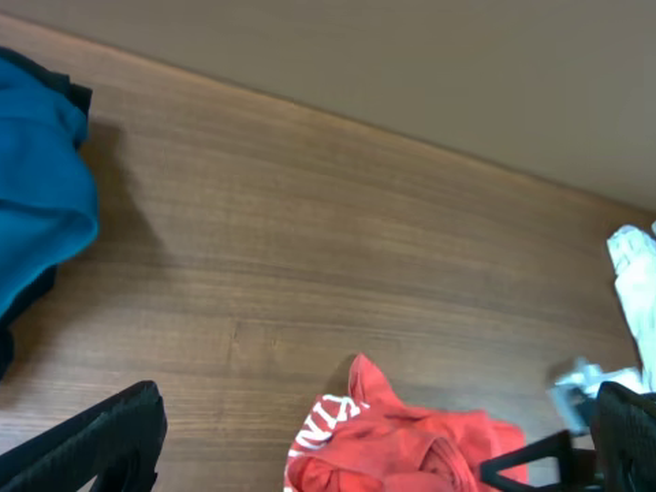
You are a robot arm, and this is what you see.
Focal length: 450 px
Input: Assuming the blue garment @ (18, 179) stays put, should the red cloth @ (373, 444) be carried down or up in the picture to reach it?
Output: up
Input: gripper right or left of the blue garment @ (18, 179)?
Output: right
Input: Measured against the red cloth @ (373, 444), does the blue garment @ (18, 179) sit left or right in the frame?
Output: left
